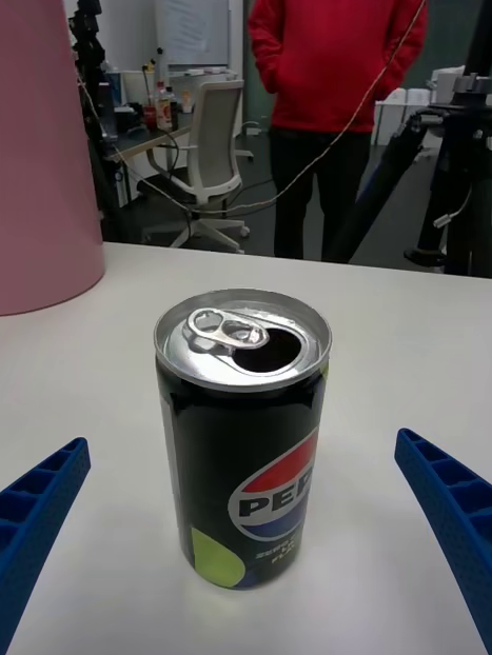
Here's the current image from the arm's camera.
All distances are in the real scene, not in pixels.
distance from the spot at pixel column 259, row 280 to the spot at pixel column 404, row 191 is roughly 156.8 inches
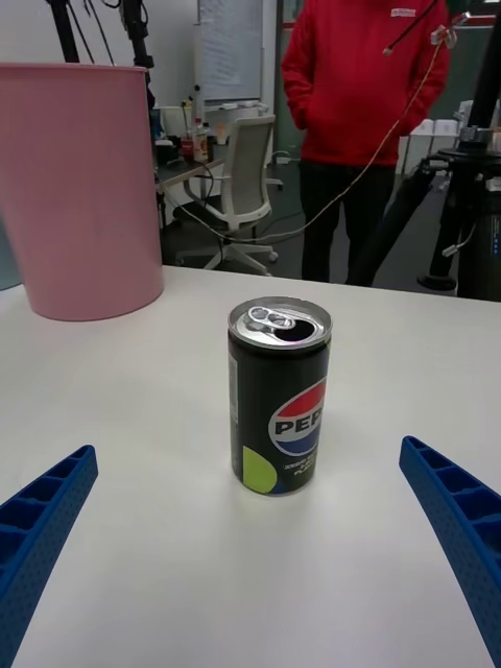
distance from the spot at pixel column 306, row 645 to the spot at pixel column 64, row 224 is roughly 14.0 inches
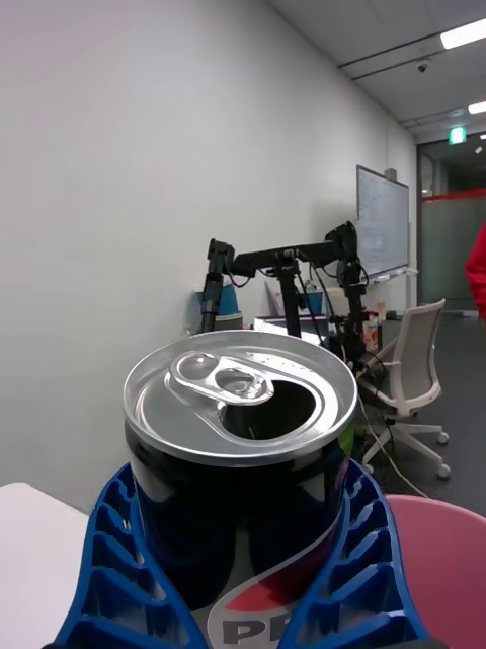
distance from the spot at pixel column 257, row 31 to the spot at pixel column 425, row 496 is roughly 112.9 inches
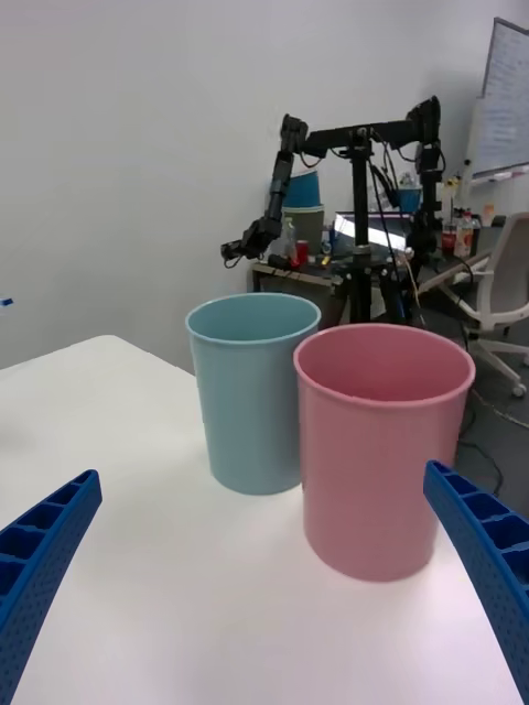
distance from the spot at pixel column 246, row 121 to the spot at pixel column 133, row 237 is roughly 28.8 inches
